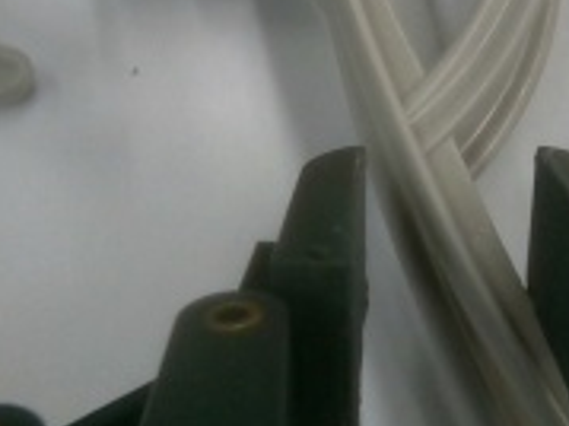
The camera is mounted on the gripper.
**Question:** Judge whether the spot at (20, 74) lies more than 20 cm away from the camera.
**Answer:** No

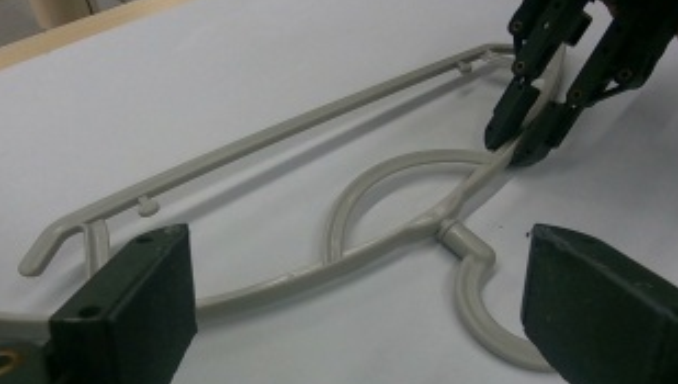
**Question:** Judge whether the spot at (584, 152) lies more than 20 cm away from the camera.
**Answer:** Yes

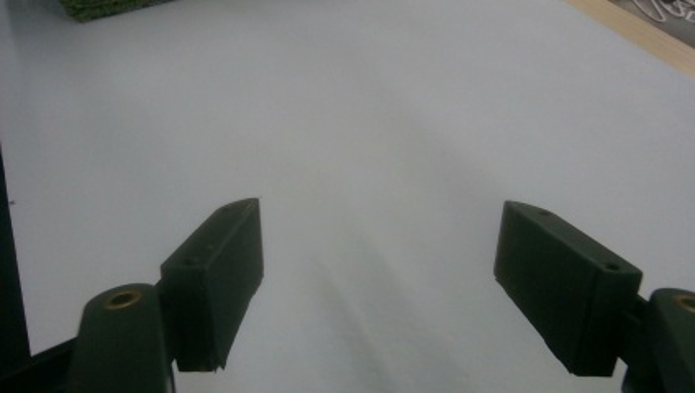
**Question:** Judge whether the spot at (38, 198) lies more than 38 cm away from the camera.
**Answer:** No

